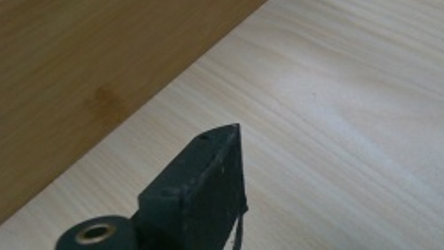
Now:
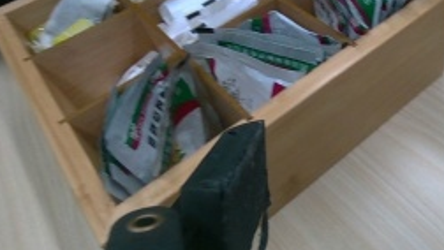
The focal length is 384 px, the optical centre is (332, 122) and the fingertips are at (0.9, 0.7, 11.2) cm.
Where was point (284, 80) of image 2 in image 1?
out of view
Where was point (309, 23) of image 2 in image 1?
out of view
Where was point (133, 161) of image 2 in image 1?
out of view
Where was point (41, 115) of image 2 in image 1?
out of view
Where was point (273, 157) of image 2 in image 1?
[43, 54]
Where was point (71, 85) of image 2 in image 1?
out of view
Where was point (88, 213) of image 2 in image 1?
out of view
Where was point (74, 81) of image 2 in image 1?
out of view
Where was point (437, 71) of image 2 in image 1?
out of view
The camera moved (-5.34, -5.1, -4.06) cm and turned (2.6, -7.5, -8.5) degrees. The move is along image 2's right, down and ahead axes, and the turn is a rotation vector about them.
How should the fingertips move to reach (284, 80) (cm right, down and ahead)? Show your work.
Same point in image 1: out of view, so can't triangulate
Depth by eye ≈ 20.1 cm
Right of the camera = (x - centre x) × depth / focal length = (284 - 332) × 20.1 / 384 = -2.5 cm
Down from the camera = (y - centre y) × depth / focal length = (80 - 122) × 20.1 / 384 = -2.2 cm
From the fingertips = (right, down, depth) - fingertips = (-2.5, -2.2, 20.1) - (0.9, 0.7, 11.2) = (-3.4, -2.9, 8.9) cm
If I closed now, would that point be between the fingertips? no
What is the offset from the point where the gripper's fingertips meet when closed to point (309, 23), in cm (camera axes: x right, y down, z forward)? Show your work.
Same point in image 1: out of view, so can't triangulate
Depth by eye ≈ 22.8 cm
Right of the camera = (x - centre x) × depth / focal length = (309 - 332) × 22.8 / 384 = -1.4 cm
Down from the camera = (y - centre y) × depth / focal length = (23 - 122) × 22.8 / 384 = -5.9 cm
From the fingertips = (right, down, depth) - fingertips = (-1.4, -5.9, 22.8) - (0.9, 0.7, 11.2) = (-2.3, -6.6, 11.6) cm
If I closed now, would that point be between the fingertips? no
